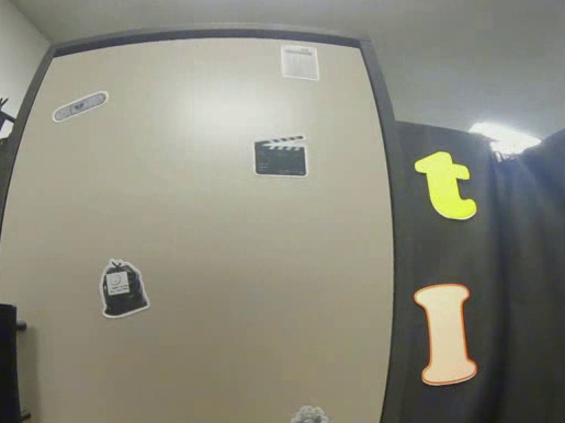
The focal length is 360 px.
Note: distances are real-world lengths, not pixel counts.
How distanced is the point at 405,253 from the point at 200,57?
0.963 ft

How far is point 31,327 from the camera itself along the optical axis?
0.788 ft

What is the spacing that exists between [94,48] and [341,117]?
0.290 metres

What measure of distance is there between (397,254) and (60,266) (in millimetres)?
291

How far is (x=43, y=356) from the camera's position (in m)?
0.233

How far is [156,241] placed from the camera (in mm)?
275

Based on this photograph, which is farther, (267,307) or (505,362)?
(505,362)

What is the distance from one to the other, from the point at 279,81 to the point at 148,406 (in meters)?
0.360

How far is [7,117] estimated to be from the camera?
4.027ft

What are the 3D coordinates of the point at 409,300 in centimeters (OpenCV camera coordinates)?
(10.9, 7.8, 27.3)

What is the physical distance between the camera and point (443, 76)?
205.2 cm

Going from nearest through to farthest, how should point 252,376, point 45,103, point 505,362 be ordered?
point 252,376 → point 45,103 → point 505,362

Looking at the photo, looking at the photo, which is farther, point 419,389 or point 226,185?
point 419,389

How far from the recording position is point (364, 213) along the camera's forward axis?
0.969 ft

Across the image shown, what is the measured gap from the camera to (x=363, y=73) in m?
0.346

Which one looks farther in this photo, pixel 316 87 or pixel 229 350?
pixel 316 87

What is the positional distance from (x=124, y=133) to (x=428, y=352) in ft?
3.474

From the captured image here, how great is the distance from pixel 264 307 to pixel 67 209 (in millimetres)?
203

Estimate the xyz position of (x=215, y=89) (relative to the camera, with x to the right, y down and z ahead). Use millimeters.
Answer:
(-58, -139, 324)

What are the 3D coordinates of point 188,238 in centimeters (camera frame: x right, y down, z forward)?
(-7.6, 2.4, 27.7)

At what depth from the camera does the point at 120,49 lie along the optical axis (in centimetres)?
33.6

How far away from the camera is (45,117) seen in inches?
12.07

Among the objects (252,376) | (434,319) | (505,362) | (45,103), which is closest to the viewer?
(252,376)
